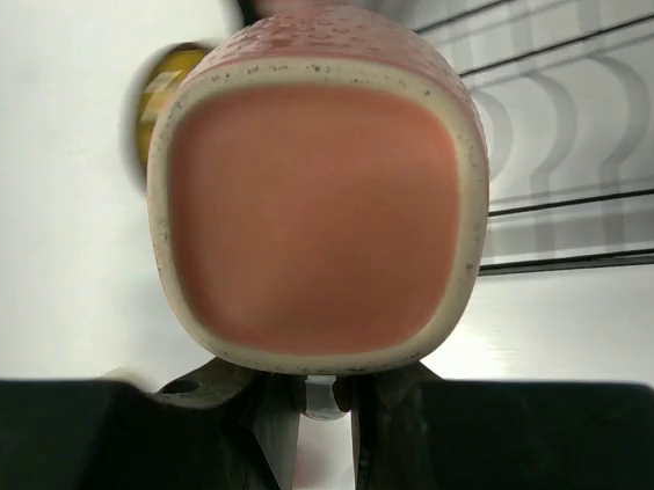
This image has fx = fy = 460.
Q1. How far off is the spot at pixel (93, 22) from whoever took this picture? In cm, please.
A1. approx. 54.8 cm

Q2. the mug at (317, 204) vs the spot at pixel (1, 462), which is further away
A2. the mug at (317, 204)

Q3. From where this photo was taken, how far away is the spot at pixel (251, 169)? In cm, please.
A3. approx. 7.5 cm

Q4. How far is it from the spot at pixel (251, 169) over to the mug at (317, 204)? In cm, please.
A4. approx. 1.2 cm

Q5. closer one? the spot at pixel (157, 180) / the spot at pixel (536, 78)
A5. the spot at pixel (157, 180)

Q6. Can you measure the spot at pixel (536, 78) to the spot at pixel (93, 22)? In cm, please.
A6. approx. 51.6 cm

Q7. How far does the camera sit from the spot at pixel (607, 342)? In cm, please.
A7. approx. 26.8 cm

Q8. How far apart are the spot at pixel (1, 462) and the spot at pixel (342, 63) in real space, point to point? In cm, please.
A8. approx. 6.1 cm

